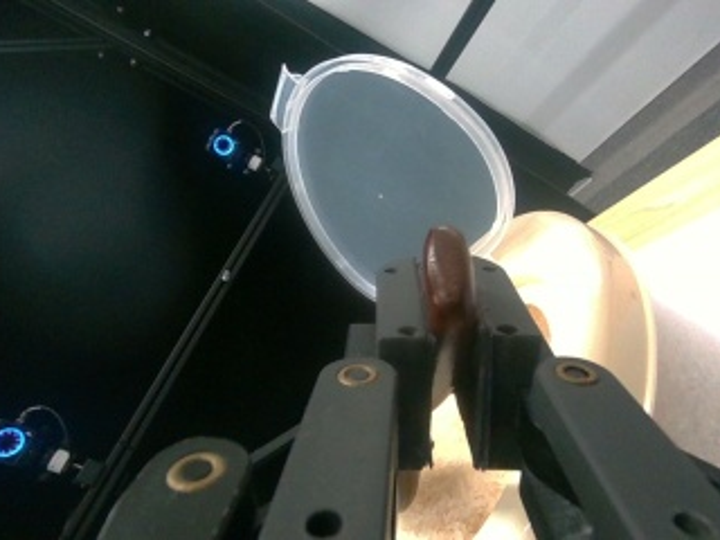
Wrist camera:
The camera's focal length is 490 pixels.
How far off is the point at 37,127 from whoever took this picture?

about 1.252 m

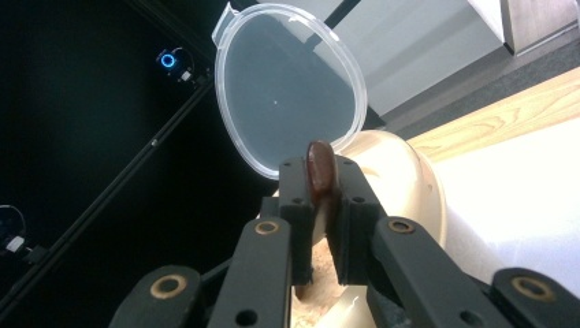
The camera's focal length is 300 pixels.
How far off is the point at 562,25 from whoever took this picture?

about 1.383 m

